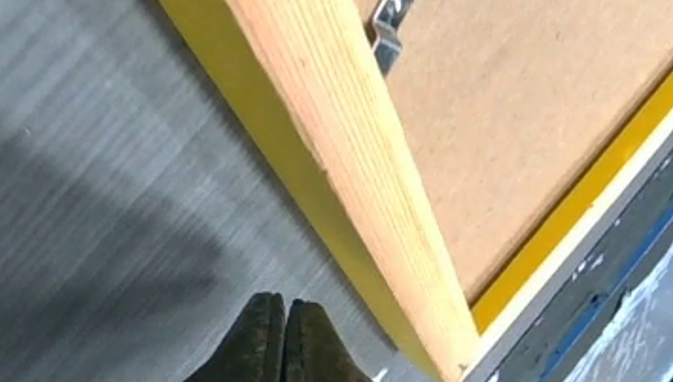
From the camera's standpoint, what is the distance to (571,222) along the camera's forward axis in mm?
230

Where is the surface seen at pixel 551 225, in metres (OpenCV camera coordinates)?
(0.059, 0.010, 0.230)

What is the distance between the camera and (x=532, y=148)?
204mm

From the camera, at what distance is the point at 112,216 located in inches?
4.67

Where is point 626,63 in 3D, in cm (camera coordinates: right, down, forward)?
(7.6, -3.3, 21.9)

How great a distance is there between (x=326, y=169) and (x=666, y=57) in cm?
15.4

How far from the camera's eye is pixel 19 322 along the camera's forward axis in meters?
0.116

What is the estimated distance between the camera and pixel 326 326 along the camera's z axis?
0.125m

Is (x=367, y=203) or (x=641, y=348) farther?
(x=641, y=348)

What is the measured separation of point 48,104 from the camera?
100 mm

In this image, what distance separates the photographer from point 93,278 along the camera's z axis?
0.402 ft

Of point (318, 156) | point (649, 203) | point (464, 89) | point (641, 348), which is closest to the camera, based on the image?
point (318, 156)

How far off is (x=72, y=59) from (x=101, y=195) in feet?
0.076

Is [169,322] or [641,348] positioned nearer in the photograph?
[169,322]

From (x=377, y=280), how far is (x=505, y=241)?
68 mm

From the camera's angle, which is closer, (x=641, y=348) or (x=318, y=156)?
(x=318, y=156)

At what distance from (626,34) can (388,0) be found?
10.2 cm

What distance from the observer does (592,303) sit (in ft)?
1.255

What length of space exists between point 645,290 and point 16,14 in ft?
1.371

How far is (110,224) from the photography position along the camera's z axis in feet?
0.390

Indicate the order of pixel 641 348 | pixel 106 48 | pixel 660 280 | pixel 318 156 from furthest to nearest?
pixel 641 348
pixel 660 280
pixel 318 156
pixel 106 48

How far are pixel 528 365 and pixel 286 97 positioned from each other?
0.280 meters

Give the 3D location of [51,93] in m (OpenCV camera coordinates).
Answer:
(-0.035, -0.012, 0.099)
